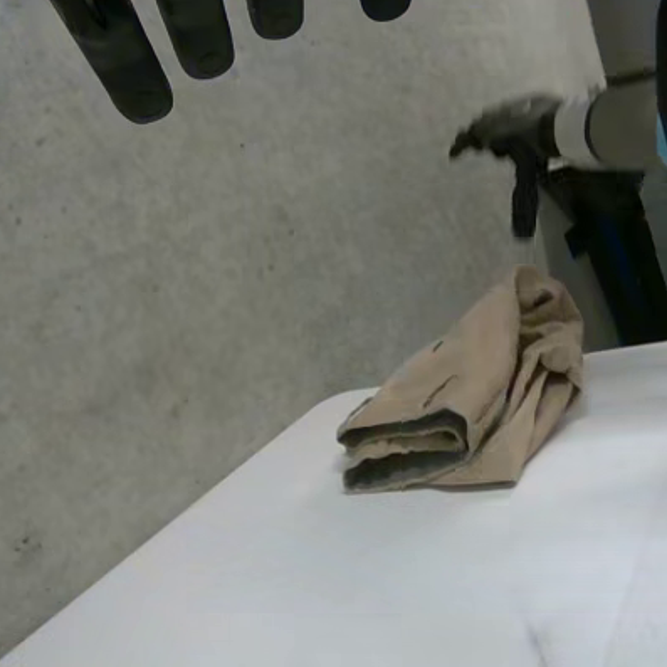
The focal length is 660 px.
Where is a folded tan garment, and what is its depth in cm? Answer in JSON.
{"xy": [469, 399], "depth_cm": 57.8}
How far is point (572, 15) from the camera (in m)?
2.33
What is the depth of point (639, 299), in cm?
200.2
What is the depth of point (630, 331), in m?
2.01
